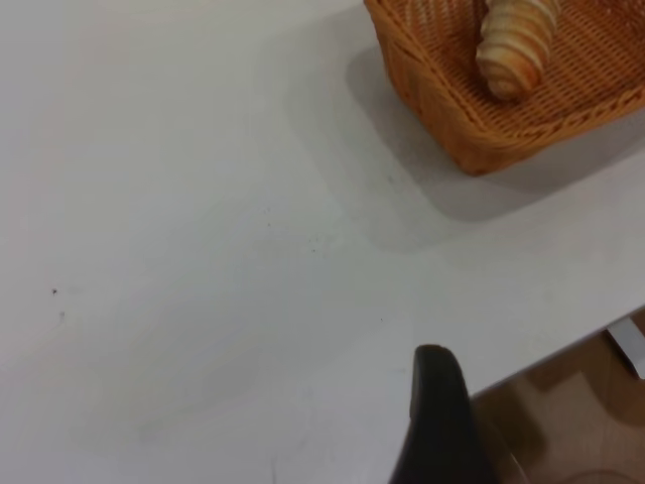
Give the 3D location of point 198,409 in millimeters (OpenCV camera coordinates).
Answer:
(-88, 108, 417)

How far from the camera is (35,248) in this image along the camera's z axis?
18.58 inches

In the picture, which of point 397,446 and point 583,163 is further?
point 583,163

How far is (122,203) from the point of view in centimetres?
49.1

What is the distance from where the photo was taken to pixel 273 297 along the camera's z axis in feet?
1.49

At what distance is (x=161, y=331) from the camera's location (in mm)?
443

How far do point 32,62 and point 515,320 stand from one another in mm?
468

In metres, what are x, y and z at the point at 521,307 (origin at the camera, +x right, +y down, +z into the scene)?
(0.141, 0.042, 0.454)

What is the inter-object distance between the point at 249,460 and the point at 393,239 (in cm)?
19.3

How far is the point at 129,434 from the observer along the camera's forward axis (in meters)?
0.41

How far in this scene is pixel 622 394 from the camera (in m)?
1.16

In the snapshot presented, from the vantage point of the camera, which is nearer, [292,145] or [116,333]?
[116,333]

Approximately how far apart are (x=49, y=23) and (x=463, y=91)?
38.4 cm

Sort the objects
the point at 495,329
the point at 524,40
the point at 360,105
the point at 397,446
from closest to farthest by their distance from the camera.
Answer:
the point at 397,446 < the point at 495,329 < the point at 524,40 < the point at 360,105

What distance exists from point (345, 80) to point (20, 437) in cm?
37.8

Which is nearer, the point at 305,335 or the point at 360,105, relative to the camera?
the point at 305,335

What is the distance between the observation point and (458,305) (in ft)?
1.49

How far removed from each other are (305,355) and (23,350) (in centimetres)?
19.7

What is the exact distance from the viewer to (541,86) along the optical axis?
1.738 ft

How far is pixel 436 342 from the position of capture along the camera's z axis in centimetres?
44.1

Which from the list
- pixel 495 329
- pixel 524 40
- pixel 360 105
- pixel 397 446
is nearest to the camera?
pixel 397 446

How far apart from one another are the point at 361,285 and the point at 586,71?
0.906 feet

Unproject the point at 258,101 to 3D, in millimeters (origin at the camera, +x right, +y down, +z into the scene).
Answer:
(-62, -130, 541)
